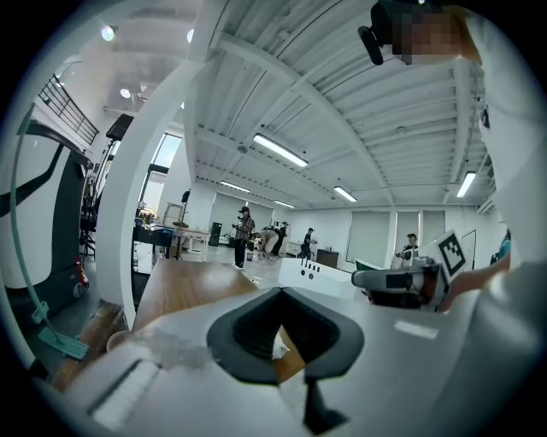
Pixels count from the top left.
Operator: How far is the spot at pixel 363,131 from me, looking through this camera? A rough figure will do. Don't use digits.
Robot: One hundred fifty-nine centimetres
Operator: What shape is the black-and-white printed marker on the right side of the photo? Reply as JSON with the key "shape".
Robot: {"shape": "square"}
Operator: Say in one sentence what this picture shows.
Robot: A fisheye view past a dark gripper shows a bright white workshop-like room with several people standing in the background.
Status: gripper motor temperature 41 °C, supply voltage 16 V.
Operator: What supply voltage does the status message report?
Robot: 16 V
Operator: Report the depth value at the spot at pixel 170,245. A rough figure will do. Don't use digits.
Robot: One hundred fifteen centimetres
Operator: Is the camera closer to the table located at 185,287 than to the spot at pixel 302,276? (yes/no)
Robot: Yes
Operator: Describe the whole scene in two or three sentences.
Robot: The camera looks out over a dark gripper and a pale surface, with a brown wooden tabletop to the left. Beyond it is a large white room with ceiling beams and long strip lights, where several people are standing. A person is close by on the right, near a device carrying a black-and-white marker.
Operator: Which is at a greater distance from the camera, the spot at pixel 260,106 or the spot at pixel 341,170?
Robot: The spot at pixel 341,170
